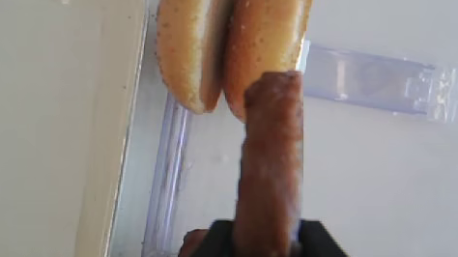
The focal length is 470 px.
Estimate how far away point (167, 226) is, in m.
0.30
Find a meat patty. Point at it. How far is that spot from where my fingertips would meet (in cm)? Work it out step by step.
Where the fingertips would meet: pixel (265, 251), depth ≈ 12.2 cm
Meat patty: pixel (268, 229), depth ≈ 9.7 cm
Forward = object depth − fingertip depth = 9.7 − 12.2 = -2.5 cm
Right of the fingertips ≈ 0.1 cm
Down from the fingertips ≈ -1.0 cm
Straight-line distance = √(forward² + right² + down²) = √((-2.5)² + 0.1² + (-1.0)²) = 2.7 cm
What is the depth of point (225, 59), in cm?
23.0
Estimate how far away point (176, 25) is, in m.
0.20
